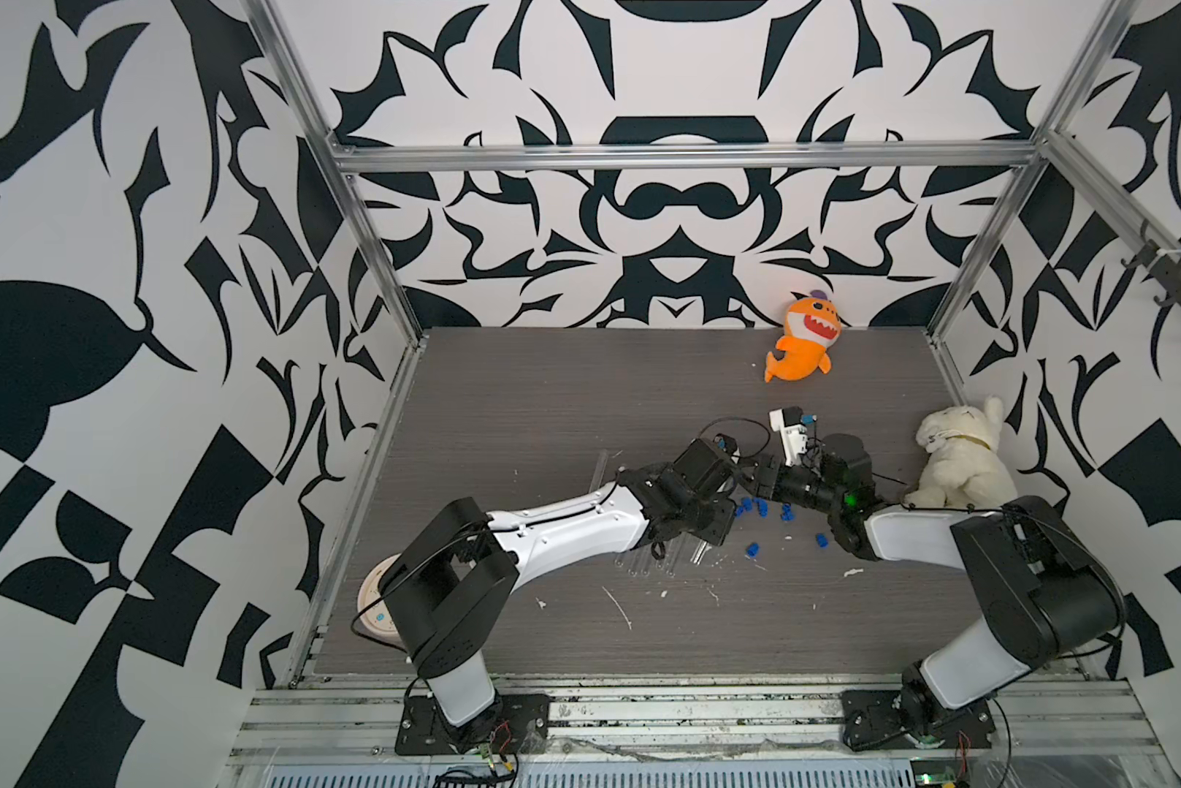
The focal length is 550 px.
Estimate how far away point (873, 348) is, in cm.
125.3
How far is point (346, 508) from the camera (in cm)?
102.1
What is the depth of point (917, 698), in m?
0.664
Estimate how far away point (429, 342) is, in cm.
124.0
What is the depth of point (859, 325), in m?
1.291
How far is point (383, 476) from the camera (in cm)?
101.1
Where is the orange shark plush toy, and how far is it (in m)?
(811, 325), 1.142 m
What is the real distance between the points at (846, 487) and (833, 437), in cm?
7.0
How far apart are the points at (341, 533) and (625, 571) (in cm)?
52.1
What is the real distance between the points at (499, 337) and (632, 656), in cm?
75.5
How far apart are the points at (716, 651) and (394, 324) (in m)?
0.952
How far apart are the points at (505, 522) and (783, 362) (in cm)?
77.8
